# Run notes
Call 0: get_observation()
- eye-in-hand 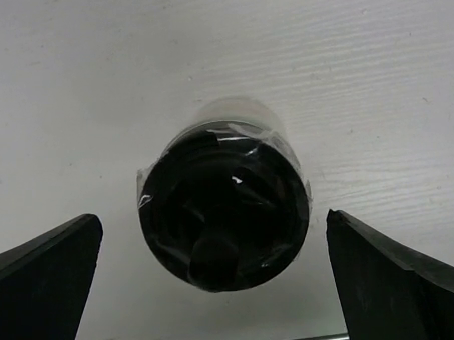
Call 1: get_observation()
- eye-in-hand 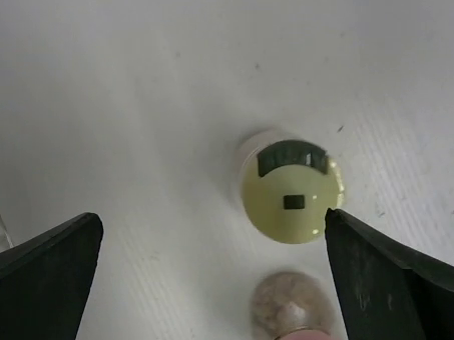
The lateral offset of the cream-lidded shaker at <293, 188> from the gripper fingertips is 35 millimetres right.
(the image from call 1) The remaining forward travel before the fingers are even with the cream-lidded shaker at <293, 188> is 25 millimetres.
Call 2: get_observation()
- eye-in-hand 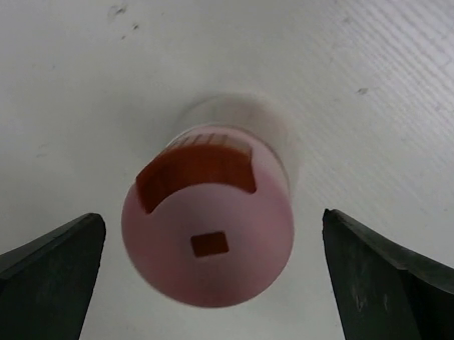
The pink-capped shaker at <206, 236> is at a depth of 105 millimetres.
